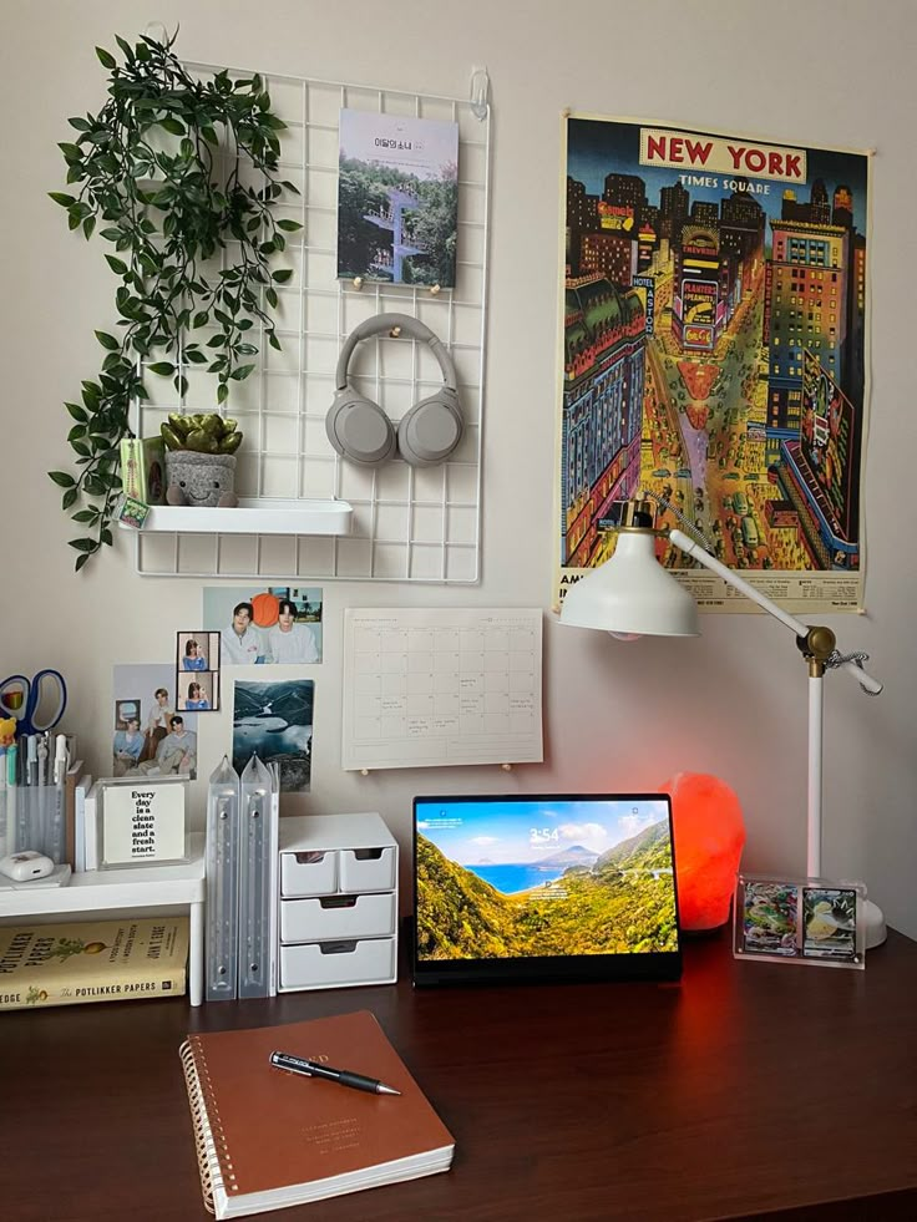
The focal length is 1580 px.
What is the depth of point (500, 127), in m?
1.953
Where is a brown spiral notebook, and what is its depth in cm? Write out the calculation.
Position in the image: (305, 1115)
Endpoints: (191, 1113), (440, 1120)
Span in pixels = √((440 − 191)² + (1120 − 1113)²) = 249 px
Real span ≈ 23.4 cm
Depth = focal length × real span ÷ span in pixels = 1580 × 23.4 ÷ 249 = 148.5 cm
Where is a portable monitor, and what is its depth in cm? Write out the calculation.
Position in the image: (543, 888)
Endpoints: (416, 891), (673, 886)
Span in pixels = √((673 − 416)² + (891 − 886)²) = 257 px
Real span ≈ 29.7 cm
Depth = focal length × real span ÷ span in pixels = 1580 × 29.7 ÷ 257 = 182.6 cm
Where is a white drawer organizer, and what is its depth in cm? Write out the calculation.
Position in the image: (337, 902)
Endpoints: (335, 987), (339, 815)
Span in pixels = √((339 − 335)² + (987 − 815)²) = 172 px
Real span ≈ 19.4 cm
Depth = focal length × real span ÷ span in pixels = 1580 × 19.4 ÷ 172 = 178.2 cm
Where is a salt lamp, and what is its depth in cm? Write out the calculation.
Position in the image: (704, 847)
Endpoints: (702, 772), (708, 928)
Span in pixels = √((708 − 702)² + (928 − 772)²) = 156 px
Real span ≈ 19.1 cm
Depth = focal length × real span ÷ span in pixels = 1580 × 19.1 ÷ 156 = 193.4 cm
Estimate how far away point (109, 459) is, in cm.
183.6
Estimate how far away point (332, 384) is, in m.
1.916
